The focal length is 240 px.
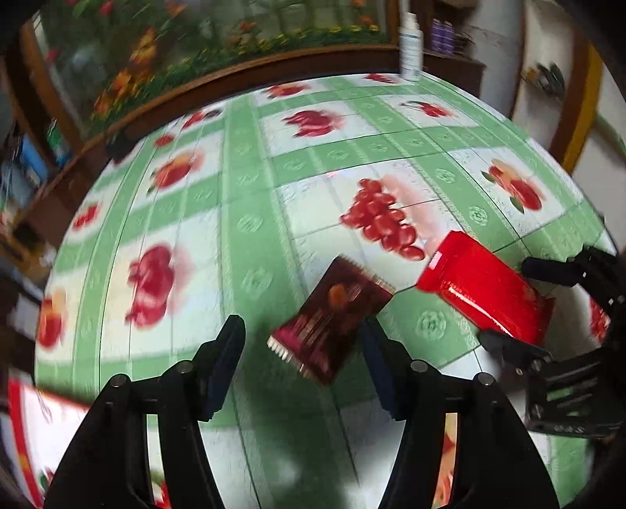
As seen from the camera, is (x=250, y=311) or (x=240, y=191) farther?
(x=240, y=191)

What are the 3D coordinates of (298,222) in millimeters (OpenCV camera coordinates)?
(-3, -28, 197)

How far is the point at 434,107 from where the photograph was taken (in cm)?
30.3

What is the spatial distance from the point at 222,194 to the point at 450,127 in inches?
12.75

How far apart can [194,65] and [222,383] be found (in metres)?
1.277

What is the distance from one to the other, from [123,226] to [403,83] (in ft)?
1.880

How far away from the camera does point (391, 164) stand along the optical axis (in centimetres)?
22.5

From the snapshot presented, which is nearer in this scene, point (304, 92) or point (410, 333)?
point (410, 333)

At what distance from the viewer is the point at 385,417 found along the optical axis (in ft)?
0.359

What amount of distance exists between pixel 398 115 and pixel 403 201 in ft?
0.624

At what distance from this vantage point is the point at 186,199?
0.801 ft

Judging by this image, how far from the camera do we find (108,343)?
158 mm

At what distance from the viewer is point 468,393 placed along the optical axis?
61 millimetres

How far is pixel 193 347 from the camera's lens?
5.90 inches

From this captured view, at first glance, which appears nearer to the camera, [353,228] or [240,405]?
[240,405]

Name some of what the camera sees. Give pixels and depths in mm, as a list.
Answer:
- dark brown snack pack [332,319]: 145 mm
- red pack [484,291]: 125 mm

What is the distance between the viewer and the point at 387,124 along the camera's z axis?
27.4 cm

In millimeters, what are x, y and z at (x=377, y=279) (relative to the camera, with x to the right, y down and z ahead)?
(50, 15, 154)
